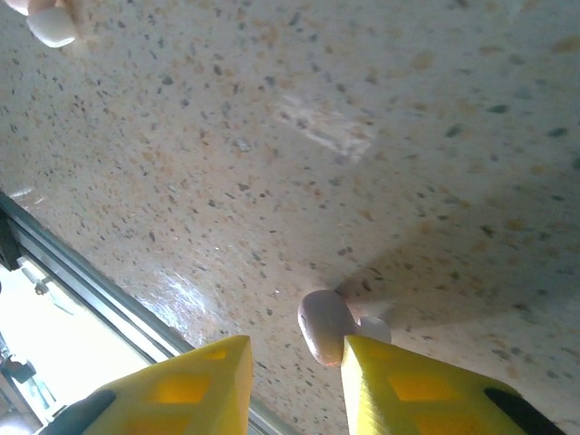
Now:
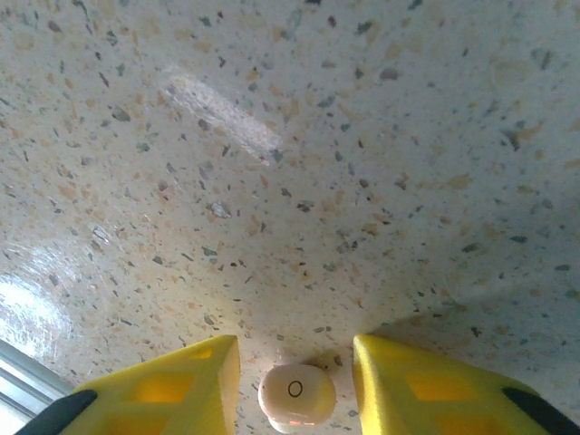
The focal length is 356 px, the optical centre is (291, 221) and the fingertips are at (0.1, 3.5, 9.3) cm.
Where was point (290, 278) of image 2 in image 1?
[307, 200]
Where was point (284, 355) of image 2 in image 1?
[321, 286]
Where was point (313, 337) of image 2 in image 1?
[339, 261]
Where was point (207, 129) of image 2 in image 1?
[220, 73]
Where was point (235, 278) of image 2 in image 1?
[266, 209]
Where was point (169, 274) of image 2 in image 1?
[221, 215]
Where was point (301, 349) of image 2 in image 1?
[332, 276]
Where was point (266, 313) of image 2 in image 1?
[297, 241]
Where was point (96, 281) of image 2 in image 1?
[177, 232]
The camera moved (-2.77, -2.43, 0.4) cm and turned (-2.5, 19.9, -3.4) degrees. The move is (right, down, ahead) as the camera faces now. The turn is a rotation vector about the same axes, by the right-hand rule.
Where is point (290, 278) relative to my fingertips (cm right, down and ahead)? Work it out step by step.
Same point in image 1: (307, 200)
Lens distortion: small
Without the rotation = (307, 200) rotated by (2.5, -19.9, 3.4) degrees = (182, 180)
Parallax in x = 182 - 290 = -108 px
Pixels from centre = 182 - 291 = -109 px
Depth = (focal length * move right - pixels from centre * move ahead) / parallax = (356 * (-2.77) - (-109) * 0.4) / (-108) = (-986.12 - (-43.6)) / (-108) = -942.52 / (-108) = 8.7 cm
Right of the camera = (x - centre x) * depth / focal length = (290 - 291) * 8.7 / 356 = 0.0 cm
Down from the camera = (y - centre y) * depth / focal length = (278 - 221) * 8.7 / 356 = 1.4 cm
From the fingertips = (right, down, depth) - fingertips = (0.0, 1.4, 8.7) - (0.1, 3.5, 9.3) = (-0.1, -2.1, -0.6) cm
If I closed now, would that point be between the fingertips? no
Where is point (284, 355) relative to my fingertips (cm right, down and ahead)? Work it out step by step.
Same point in image 1: (321, 286)
Lens distortion: small
Without the rotation = (321, 286) rotated by (2.5, -19.9, 3.4) degrees = (192, 270)
Parallax in x = 192 - 284 = -92 px
Pixels from centre = 192 - 291 = -99 px
Depth = (focal length * move right - pixels from centre * move ahead) / parallax = (356 * (-2.77) - (-99) * 0.4) / (-92) = (-986.12 - (-39.6)) / (-92) = -946.52 / (-92) = 10.3 cm
Right of the camera = (x - centre x) * depth / focal length = (284 - 291) * 10.3 / 356 = -0.2 cm
Down from the camera = (y - centre y) * depth / focal length = (355 - 221) * 10.3 / 356 = 3.9 cm
From the fingertips = (right, down, depth) - fingertips = (-0.2, 3.9, 10.3) - (0.1, 3.5, 9.3) = (-0.3, 0.4, 1.0) cm
If I closed now, would that point be between the fingertips? maybe
